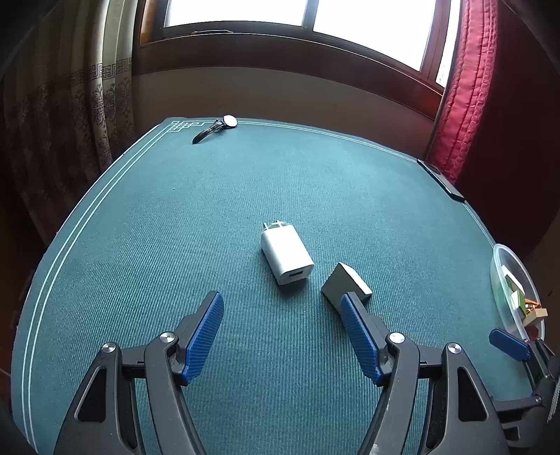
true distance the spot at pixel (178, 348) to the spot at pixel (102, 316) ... 11.4 cm
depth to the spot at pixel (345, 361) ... 13.2 cm
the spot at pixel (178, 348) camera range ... 6.8 cm
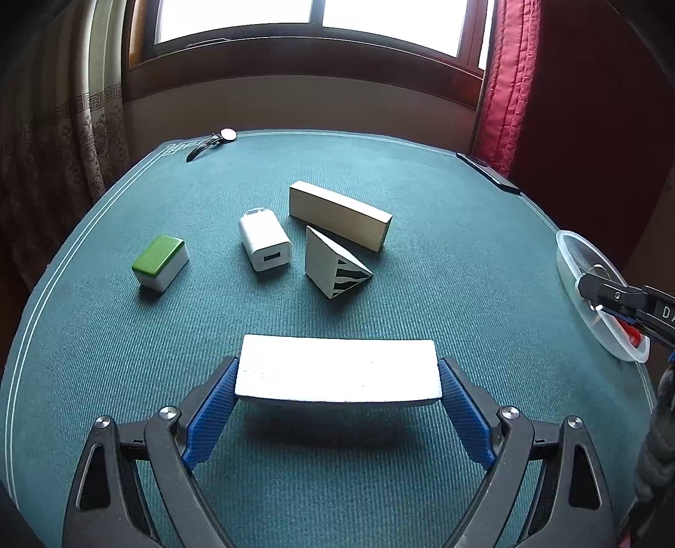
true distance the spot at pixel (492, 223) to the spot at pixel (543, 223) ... 18.0 cm
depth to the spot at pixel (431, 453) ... 10.8 cm
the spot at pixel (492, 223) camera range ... 28.6 cm
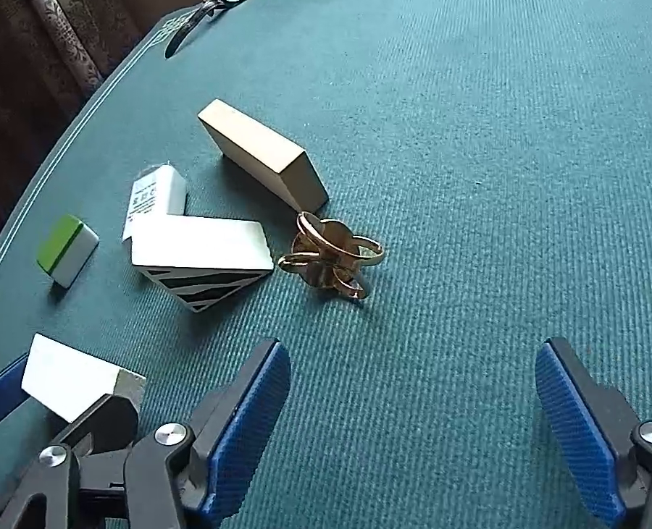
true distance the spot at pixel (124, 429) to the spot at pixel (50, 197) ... 28.7 cm
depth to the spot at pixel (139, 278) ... 21.8 cm
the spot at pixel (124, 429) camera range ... 13.7 cm
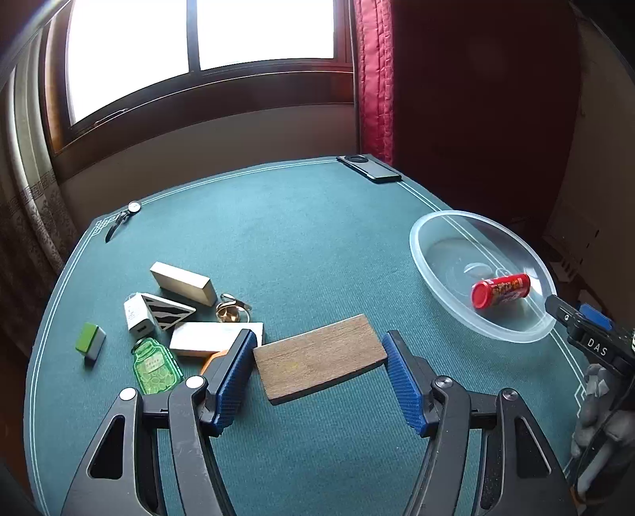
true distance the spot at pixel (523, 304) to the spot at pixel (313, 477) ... 30.6 cm
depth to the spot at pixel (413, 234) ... 27.2 cm
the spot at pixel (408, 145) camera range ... 50.6 cm
